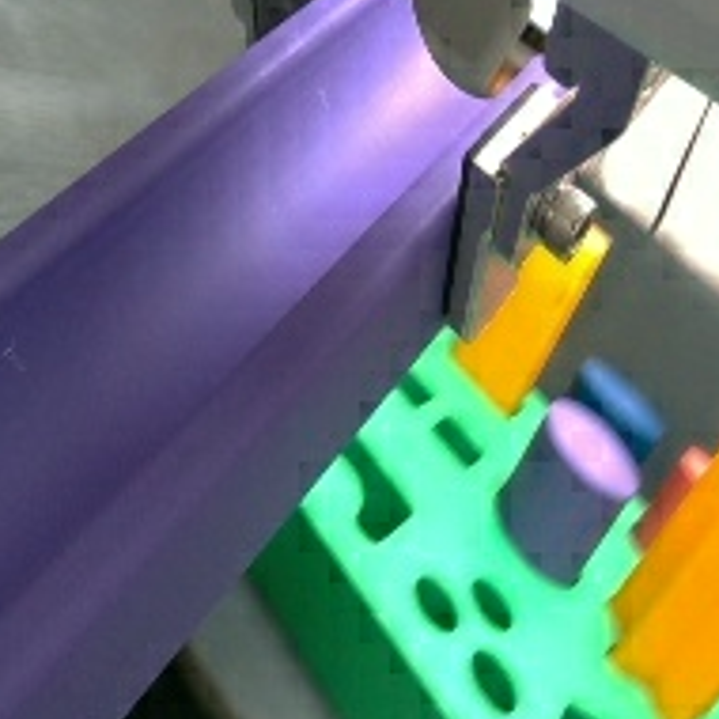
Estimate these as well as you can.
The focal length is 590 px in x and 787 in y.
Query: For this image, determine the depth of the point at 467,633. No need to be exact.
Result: 25cm.
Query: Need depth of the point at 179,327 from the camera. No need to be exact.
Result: 12cm.
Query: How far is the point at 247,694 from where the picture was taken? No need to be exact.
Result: 25cm.
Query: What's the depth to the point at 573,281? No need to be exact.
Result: 35cm.
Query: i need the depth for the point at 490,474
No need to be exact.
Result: 34cm.
